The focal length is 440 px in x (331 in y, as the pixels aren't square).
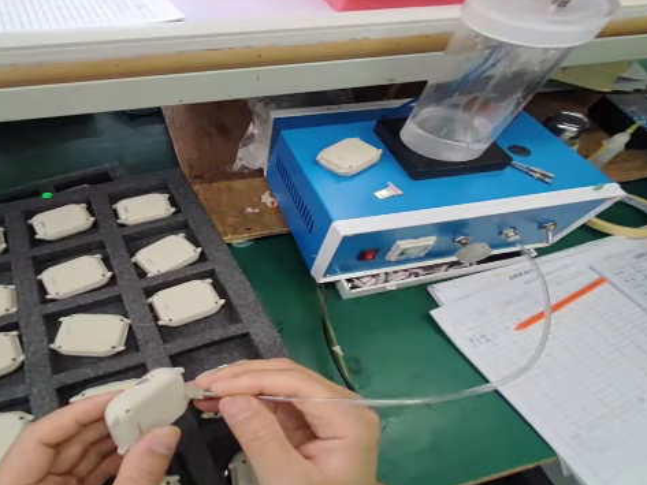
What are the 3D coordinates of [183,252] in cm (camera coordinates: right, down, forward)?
(-11.5, 1.0, 34.9)

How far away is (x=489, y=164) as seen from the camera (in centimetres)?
38.7

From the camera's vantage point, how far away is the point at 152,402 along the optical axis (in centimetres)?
22.1

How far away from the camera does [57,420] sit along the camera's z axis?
0.197 metres

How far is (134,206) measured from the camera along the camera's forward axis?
37.5cm

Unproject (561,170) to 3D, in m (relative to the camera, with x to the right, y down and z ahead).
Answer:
(0.195, -0.081, 0.401)

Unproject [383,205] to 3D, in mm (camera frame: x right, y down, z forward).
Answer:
(44, -39, 347)

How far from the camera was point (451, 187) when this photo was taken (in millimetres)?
371

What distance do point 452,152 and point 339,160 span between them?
0.314 feet

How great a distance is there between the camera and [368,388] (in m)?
0.382

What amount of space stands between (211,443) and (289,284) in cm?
19.8

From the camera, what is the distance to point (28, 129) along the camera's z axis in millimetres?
559

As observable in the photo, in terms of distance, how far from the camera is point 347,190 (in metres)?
0.350

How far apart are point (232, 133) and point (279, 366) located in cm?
42.0

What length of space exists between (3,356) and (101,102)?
0.243 m

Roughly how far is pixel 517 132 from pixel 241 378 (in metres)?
0.369

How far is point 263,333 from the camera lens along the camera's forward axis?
313 mm
